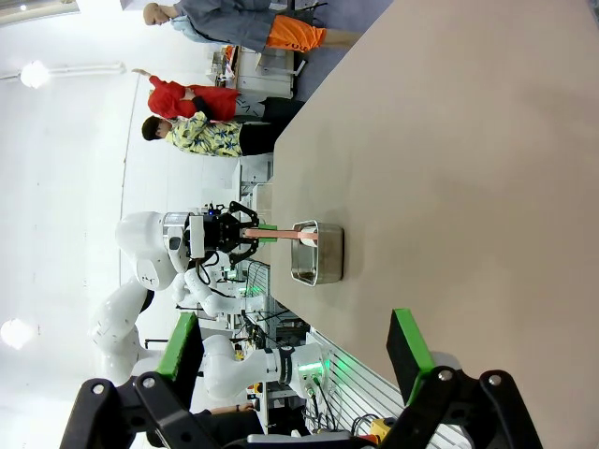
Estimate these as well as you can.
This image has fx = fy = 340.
Which is closer to the camera if you compare the spot at (44, 125) and the table at (486, 169)?
A. the spot at (44, 125)
B. the table at (486, 169)
Answer: B
Is the spot at (305, 60) or the spot at (345, 224) the nearer one?
A. the spot at (305, 60)
B. the spot at (345, 224)
Answer: B
What's the distance from my viewpoint to the spot at (159, 65)?
A. 300 centimetres
B. 426 centimetres
C. 211 centimetres
D. 604 centimetres
Answer: B
Camera-to-spot at (52, 89) range?
A. 204 centimetres
B. 109 centimetres
C. 382 centimetres
D. 717 centimetres
Answer: C
Estimate, in the real 3D scene, the distance from the spot at (345, 224) to the table at (486, 169).
A. 54 centimetres
B. 35 centimetres
Answer: B
